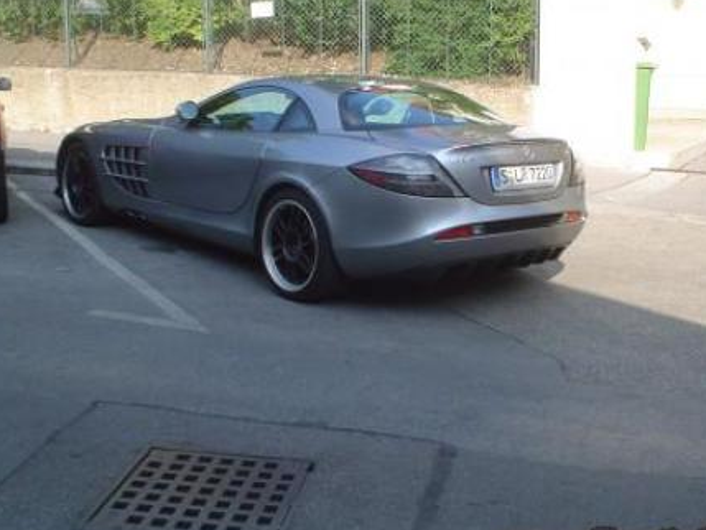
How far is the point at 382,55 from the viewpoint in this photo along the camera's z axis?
1570 cm

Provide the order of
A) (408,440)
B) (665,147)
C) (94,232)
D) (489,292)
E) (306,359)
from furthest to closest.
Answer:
1. (665,147)
2. (94,232)
3. (489,292)
4. (306,359)
5. (408,440)

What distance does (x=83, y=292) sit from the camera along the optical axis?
740 cm

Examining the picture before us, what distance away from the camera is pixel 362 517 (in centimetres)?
411

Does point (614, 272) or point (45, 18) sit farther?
point (45, 18)

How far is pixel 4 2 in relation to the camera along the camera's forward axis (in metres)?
18.1

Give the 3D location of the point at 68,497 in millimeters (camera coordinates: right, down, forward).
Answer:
(-1036, 848, 4287)

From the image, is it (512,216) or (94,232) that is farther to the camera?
(94,232)

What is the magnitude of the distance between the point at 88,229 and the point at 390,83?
121 inches

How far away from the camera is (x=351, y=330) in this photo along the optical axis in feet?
21.6

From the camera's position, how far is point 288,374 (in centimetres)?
574

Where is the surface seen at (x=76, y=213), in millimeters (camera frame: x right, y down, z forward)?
(-2283, -429, 9661)

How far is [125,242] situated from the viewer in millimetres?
9003

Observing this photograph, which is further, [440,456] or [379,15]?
[379,15]

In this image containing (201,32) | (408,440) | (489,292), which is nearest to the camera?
(408,440)

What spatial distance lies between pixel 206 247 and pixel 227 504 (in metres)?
4.73

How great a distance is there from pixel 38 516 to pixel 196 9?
13.5 metres

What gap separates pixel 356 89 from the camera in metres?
7.52

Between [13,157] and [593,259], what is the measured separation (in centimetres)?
795

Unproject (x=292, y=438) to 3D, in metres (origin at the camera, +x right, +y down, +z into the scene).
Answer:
(-0.25, 0.73, 4.89)

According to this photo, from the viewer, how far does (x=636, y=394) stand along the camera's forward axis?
5.51m

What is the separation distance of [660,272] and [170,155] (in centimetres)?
358

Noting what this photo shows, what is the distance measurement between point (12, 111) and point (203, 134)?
33.1ft
